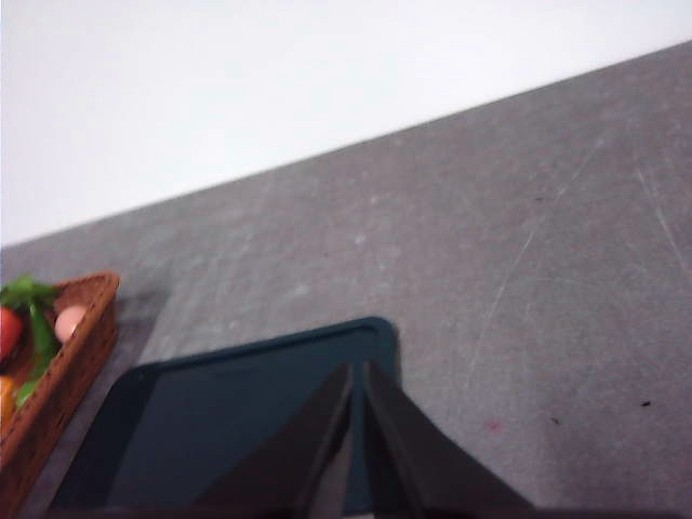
Based on the wrist camera, what up or down move of the end effector aligns it with the brown wicker basket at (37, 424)?
Answer: Move 0.188 m down.
How far back from the lens is the brown wicker basket?
Answer: Estimated at 0.382 m.
Which direction and how far sideways to align the fingertips with the brown wicker basket?
Answer: Should be 0.249 m left.
